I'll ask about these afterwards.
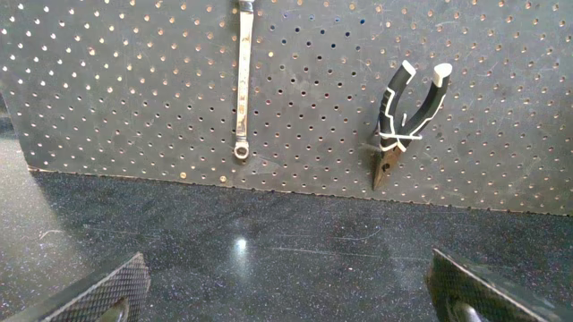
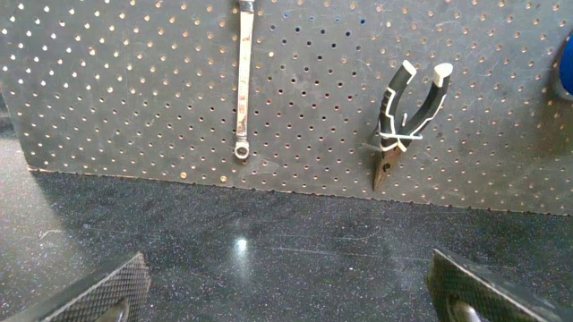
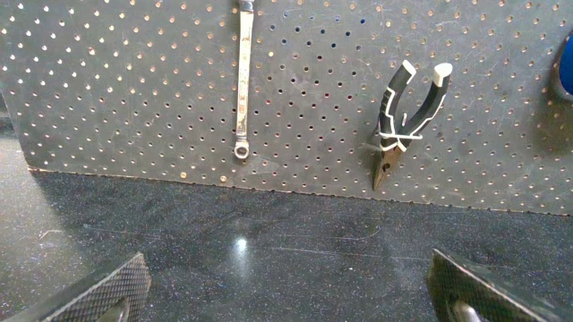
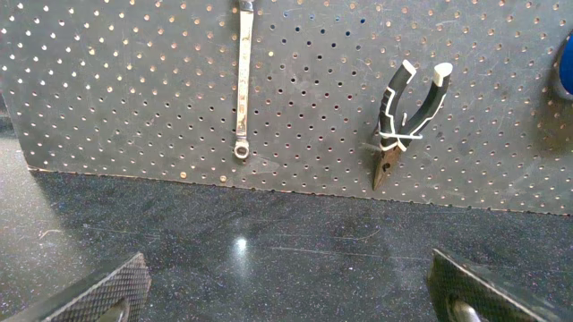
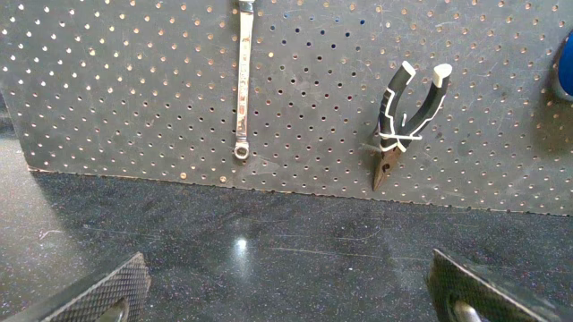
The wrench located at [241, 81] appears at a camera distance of 32 cm.
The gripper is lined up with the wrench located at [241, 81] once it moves 6 cm left and 1 cm up.
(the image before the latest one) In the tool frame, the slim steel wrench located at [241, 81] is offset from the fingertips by 6 cm left, 1 cm up and 25 cm forward.
